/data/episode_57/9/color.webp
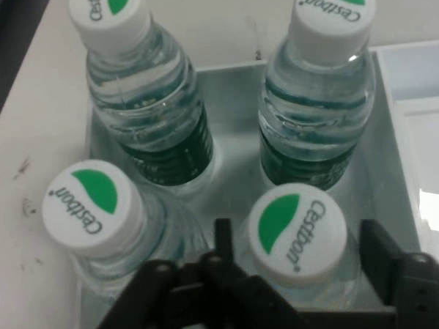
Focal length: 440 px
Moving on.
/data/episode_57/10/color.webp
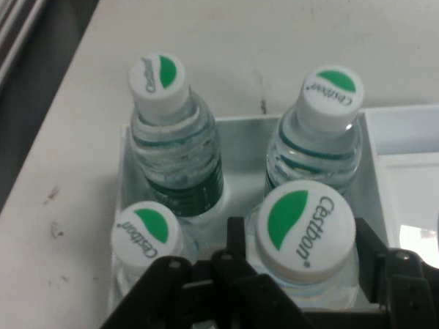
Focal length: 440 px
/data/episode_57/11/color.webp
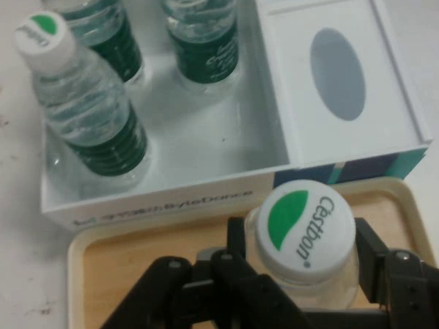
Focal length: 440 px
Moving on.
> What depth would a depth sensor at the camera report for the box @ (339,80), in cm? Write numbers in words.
Thirty-six centimetres.
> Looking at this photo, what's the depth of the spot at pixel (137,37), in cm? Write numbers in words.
Forty-six centimetres.
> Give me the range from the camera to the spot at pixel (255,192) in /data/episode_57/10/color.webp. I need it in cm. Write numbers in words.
Forty centimetres.
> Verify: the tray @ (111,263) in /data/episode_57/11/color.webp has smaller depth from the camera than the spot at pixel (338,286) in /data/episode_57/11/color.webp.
No.
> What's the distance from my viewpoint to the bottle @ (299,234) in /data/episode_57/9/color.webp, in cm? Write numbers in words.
Fifteen centimetres.
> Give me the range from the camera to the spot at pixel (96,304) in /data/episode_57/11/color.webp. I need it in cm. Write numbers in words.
Thirty-eight centimetres.
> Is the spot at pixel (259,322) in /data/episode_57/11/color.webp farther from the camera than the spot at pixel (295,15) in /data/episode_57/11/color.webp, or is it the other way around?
The spot at pixel (295,15) in /data/episode_57/11/color.webp.
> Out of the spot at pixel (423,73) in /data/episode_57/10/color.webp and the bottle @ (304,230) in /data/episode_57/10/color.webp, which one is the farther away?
The spot at pixel (423,73) in /data/episode_57/10/color.webp.
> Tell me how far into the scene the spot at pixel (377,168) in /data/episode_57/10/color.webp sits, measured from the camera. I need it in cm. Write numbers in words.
Thirty-two centimetres.
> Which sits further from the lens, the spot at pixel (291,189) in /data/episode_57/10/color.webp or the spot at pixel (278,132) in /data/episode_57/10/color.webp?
The spot at pixel (278,132) in /data/episode_57/10/color.webp.
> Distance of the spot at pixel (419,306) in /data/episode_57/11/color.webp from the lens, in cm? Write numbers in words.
Ten centimetres.
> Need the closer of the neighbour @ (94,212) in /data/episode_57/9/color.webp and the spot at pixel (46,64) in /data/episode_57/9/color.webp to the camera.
The neighbour @ (94,212) in /data/episode_57/9/color.webp.
